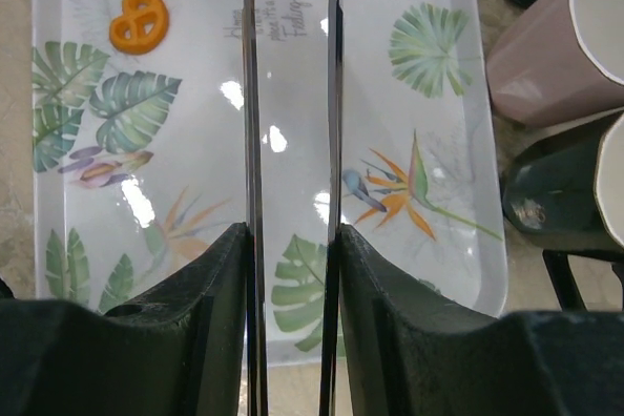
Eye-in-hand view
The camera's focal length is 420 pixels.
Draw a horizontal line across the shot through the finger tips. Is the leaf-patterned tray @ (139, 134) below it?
No.

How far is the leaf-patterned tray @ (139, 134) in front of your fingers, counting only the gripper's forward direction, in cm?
Approximately 12.5 centimetres.

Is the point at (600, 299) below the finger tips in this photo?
Yes.

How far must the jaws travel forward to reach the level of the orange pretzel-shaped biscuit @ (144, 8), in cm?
Approx. 19.3 centimetres.

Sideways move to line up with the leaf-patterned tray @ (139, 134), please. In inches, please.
Maybe 4.3 inches to the left.

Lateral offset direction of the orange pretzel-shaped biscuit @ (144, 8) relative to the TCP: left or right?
The orange pretzel-shaped biscuit @ (144, 8)? left.

